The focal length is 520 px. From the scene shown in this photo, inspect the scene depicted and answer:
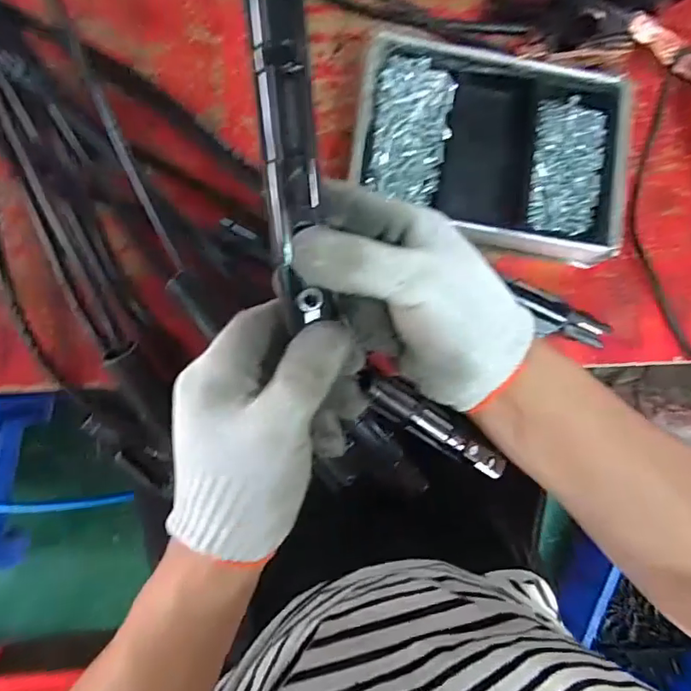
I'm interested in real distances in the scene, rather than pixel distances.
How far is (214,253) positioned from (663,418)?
3.308 ft

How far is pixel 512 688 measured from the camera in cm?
28.9

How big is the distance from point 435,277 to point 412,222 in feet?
0.147

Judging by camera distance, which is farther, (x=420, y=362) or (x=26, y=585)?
(x=26, y=585)

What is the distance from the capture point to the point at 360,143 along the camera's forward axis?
1.361 ft

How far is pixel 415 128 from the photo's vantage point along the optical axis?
427 mm

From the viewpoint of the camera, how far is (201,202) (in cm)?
46.1

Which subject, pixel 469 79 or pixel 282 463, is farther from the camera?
pixel 469 79

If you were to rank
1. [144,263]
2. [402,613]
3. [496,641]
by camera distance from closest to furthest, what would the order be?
[496,641] → [402,613] → [144,263]

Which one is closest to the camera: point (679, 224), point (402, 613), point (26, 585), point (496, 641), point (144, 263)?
point (496, 641)

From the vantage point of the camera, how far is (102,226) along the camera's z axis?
1.330ft

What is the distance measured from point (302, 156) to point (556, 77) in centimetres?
28.9

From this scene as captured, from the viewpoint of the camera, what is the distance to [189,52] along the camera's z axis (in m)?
0.447

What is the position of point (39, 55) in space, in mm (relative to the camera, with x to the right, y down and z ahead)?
(-248, -235, 422)

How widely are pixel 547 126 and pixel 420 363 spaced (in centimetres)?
28.7

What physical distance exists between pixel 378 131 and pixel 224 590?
34.9 cm

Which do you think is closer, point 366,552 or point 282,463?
point 282,463

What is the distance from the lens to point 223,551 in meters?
0.252

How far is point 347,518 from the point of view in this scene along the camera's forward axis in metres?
0.437

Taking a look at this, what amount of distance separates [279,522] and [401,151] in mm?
307

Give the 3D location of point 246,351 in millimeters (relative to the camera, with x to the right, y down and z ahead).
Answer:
(-53, 3, 278)

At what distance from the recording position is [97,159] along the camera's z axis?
16.21 inches

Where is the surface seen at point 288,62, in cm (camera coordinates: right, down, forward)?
(-2.8, -13.8, 25.4)
